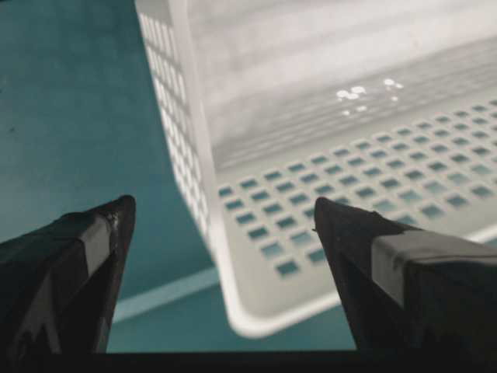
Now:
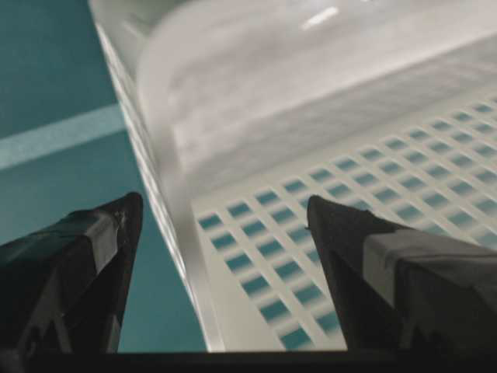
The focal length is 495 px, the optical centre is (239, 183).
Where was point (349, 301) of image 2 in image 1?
on the gripper
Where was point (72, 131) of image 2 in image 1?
[162, 292]
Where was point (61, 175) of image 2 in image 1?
[152, 320]
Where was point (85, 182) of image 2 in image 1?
[167, 324]
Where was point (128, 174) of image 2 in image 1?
[196, 318]
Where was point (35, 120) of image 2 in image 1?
[140, 287]
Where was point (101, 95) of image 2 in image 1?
[182, 269]
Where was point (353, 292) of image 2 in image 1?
on the gripper
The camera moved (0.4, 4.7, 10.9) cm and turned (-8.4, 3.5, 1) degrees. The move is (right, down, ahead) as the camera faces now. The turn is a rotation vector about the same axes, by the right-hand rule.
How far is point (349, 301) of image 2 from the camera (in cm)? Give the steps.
Same point in image 1: it moves with the camera, so can't triangulate
Depth by eye ≈ 13.5 cm
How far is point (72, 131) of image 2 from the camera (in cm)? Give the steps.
Same point in image 1: (162, 292)
Lens distortion: small
Without the rotation = (162, 292) rotated by (8.4, -3.5, -1) degrees = (134, 220)
Parallax in y = 220 - 131 = 89 px
Pixels from centre = 220 - 183 = 37 px
Depth = (focal length × move down - pixels from centre × move ahead) / parallax = (495 × 4.7 - 37 × 10.9) / 89 = (2326.5 - 403.3) / 89 = 1923.2 / 89 = 21.6 cm
